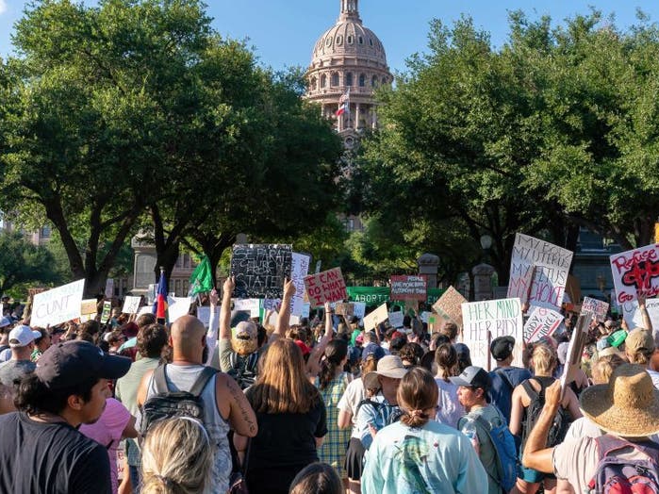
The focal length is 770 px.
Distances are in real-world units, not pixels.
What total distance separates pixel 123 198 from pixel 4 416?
28967mm

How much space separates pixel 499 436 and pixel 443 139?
2400cm

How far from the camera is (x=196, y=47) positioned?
1157 inches

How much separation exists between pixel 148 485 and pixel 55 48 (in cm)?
2760

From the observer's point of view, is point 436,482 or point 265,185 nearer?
point 436,482

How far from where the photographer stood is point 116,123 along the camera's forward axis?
25.1 metres

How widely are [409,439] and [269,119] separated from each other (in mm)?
28815

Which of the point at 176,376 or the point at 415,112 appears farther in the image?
the point at 415,112

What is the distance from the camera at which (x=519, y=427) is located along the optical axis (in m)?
5.21

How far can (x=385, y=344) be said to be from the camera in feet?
33.3

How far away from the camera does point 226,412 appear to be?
4178 millimetres

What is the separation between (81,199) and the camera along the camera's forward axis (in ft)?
95.6

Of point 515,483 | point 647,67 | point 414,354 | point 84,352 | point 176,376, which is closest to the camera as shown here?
point 84,352

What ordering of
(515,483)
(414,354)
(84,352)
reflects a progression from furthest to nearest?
(414,354) > (515,483) > (84,352)

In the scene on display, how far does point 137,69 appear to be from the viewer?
27.5m

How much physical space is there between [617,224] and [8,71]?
22059 mm

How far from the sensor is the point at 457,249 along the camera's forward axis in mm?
45732

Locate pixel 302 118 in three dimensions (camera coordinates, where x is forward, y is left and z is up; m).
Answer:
(35.25, 1.23, 5.84)

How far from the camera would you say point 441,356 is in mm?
5651

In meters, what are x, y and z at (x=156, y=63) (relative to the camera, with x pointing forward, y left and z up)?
(27.27, 6.05, 6.40)

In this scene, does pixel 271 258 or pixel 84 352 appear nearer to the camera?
pixel 84 352

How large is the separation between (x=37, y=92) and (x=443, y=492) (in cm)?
2387

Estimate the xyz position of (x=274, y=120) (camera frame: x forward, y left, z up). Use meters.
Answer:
(32.29, 2.26, 5.27)
